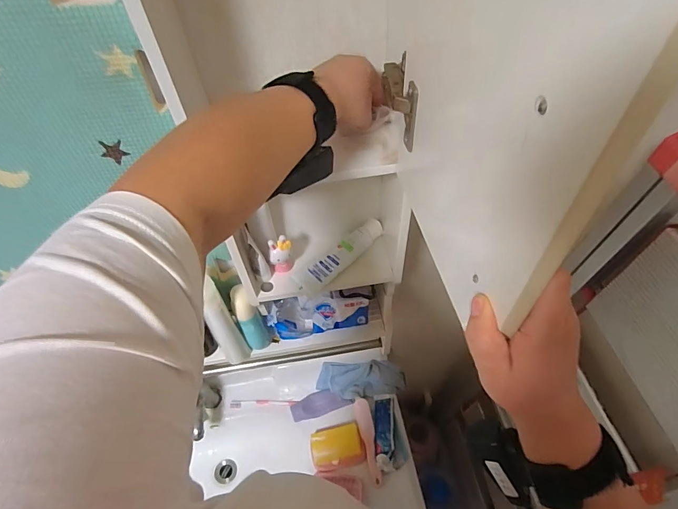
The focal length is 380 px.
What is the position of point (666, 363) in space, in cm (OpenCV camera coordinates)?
(41.4, 13.9, 47.1)

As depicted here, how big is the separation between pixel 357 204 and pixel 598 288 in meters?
0.388

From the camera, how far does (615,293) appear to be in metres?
0.542

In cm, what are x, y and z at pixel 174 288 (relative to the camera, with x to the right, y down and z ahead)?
(-8.1, 1.7, 18.9)

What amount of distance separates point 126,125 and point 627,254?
63.7 cm

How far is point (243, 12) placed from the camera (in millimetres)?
416

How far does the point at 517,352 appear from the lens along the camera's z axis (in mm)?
245

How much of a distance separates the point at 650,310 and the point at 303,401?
75.9cm

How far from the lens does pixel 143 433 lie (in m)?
0.140

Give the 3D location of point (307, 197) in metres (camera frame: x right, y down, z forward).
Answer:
(-0.049, -0.086, 0.601)

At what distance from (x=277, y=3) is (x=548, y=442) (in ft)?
1.530

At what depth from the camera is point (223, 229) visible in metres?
0.257

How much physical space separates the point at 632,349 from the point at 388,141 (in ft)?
1.444

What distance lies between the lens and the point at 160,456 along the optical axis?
0.469 ft

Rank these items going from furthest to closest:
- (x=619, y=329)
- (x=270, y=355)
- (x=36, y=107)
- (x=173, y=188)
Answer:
(x=270, y=355)
(x=619, y=329)
(x=36, y=107)
(x=173, y=188)

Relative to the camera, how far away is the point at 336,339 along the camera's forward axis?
0.765 meters

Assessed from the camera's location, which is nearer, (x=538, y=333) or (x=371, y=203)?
(x=538, y=333)

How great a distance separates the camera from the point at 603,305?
56.4cm

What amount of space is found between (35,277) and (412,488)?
895 millimetres

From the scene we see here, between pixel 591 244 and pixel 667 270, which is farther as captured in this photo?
pixel 591 244

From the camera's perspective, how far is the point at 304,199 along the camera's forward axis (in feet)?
1.974

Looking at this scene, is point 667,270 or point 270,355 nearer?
point 667,270

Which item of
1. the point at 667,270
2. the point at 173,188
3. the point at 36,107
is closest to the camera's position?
the point at 173,188
